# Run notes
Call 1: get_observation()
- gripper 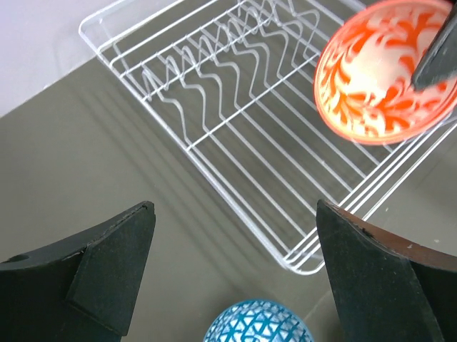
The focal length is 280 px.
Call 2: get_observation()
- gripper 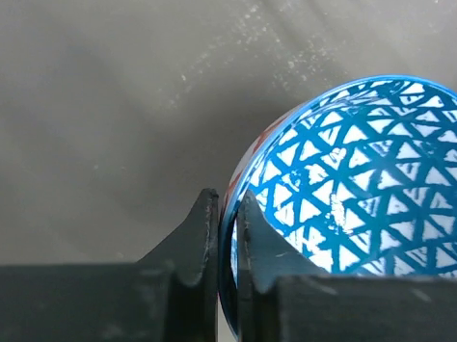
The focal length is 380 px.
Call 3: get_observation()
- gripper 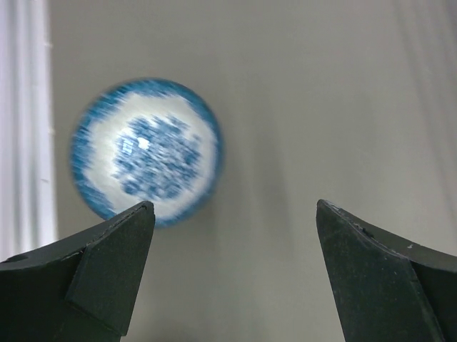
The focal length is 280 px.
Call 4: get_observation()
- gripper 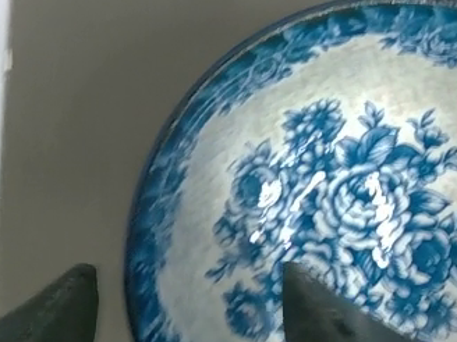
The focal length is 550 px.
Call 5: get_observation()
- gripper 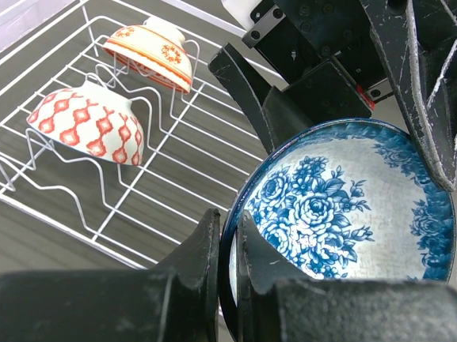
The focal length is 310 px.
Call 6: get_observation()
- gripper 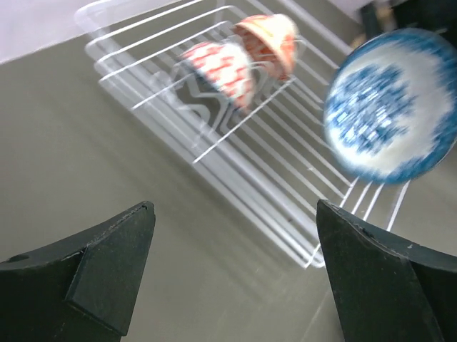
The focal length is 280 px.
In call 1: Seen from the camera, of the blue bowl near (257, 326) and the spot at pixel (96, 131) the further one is the spot at pixel (96, 131).
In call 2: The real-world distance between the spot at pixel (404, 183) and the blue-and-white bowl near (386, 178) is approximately 0.3 inches.
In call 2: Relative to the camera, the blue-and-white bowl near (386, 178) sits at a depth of 6.5 inches.
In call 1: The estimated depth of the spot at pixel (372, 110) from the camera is 10.4 inches.
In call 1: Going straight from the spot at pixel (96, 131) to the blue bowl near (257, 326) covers 13.8 inches.
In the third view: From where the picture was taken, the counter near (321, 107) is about 10.8 inches away.
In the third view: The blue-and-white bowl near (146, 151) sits 9.9 inches from the camera.
